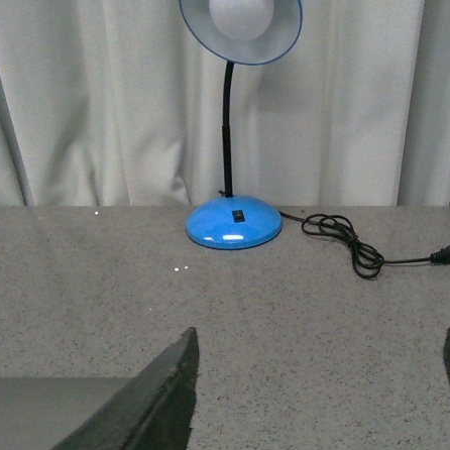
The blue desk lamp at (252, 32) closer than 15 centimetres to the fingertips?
No
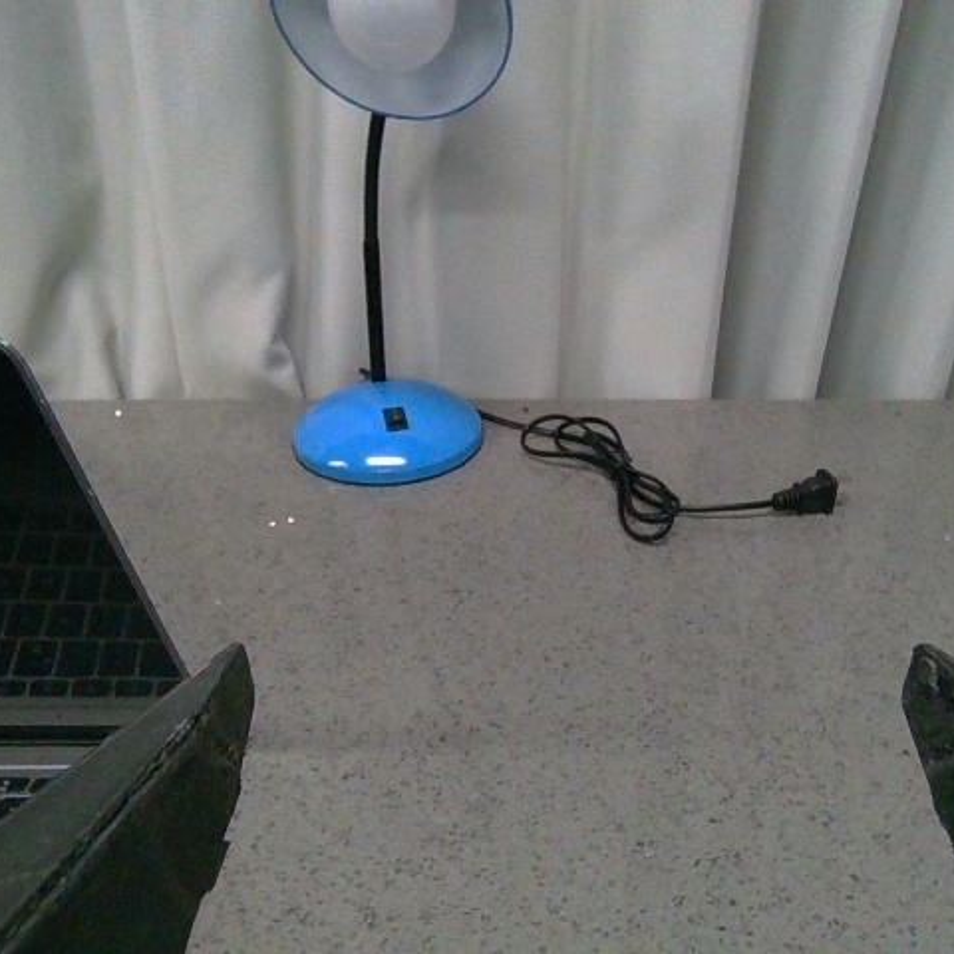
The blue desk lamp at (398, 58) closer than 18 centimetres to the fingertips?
No
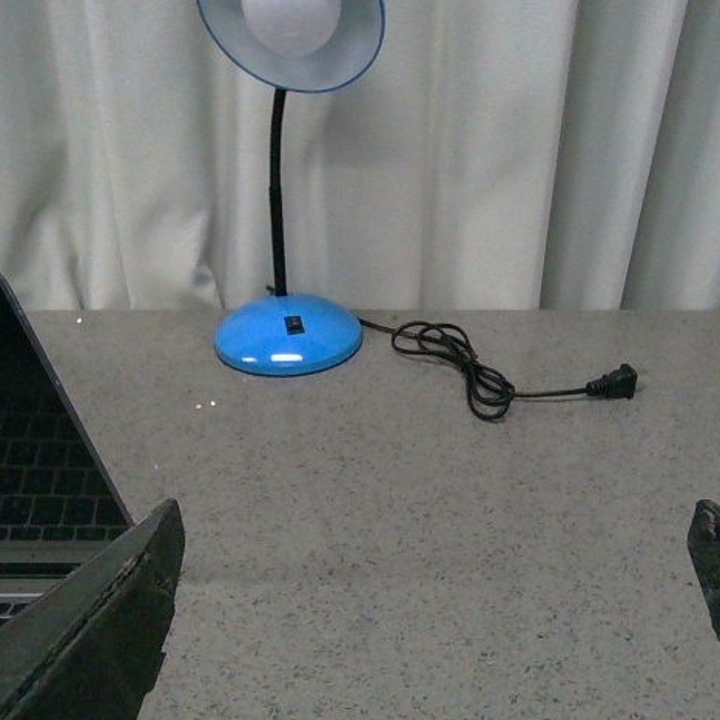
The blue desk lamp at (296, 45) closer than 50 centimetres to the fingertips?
Yes
